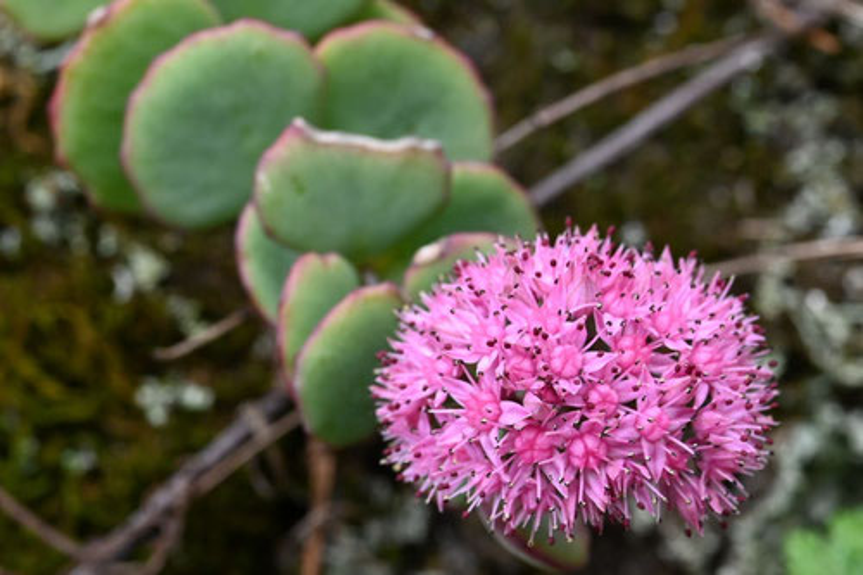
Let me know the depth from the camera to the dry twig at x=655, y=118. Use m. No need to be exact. 0.20 meters
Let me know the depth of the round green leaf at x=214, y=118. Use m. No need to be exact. 0.17 meters
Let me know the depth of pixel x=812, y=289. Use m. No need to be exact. 0.21 meters
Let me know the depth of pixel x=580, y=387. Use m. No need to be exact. 0.14 meters
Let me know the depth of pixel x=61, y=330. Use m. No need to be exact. 0.20 meters
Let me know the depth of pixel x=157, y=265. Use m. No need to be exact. 0.20 meters
